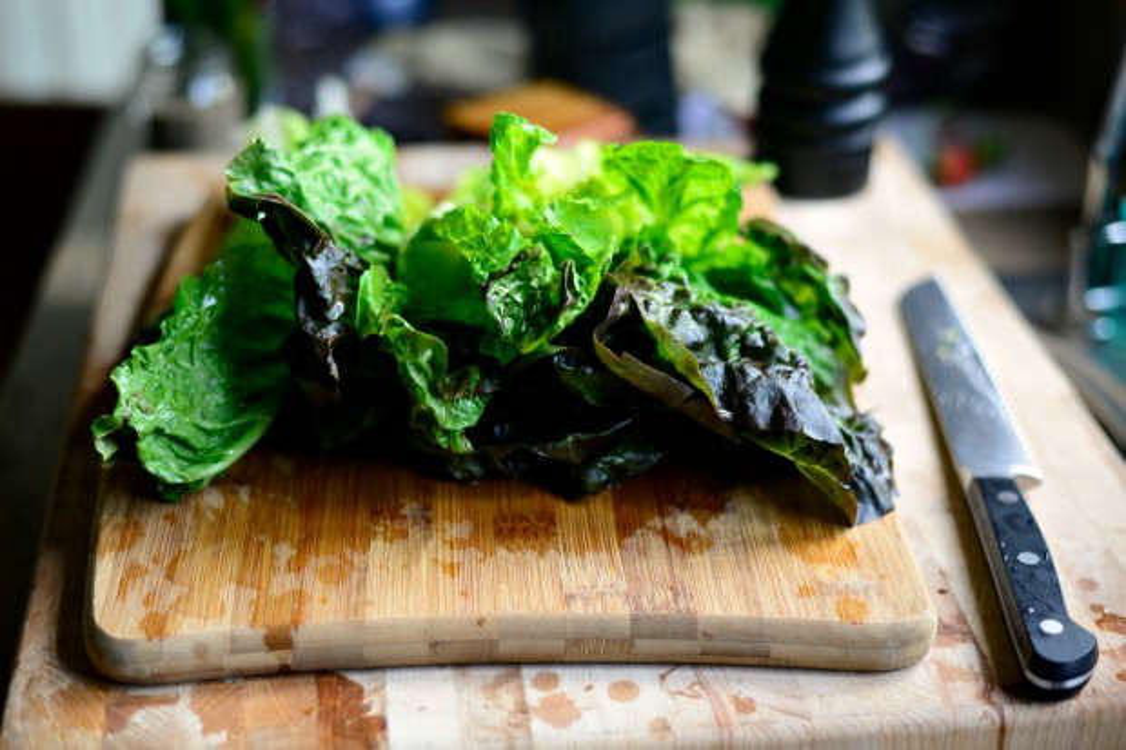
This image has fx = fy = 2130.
Tell me how far into the scene the green lettuce leaf seen at x=743, y=387 sits, measured from the camera. Measure in centimeters. Answer in a sentence.
The green lettuce leaf seen at x=743, y=387 has a depth from the camera of 75.7 cm.
How far does the wooden cutting board seen at x=485, y=567 lie from the point of view of this shot in centimeters? Answer in a sentence.
Measured from the camera, the wooden cutting board seen at x=485, y=567 is 75.8 cm away.
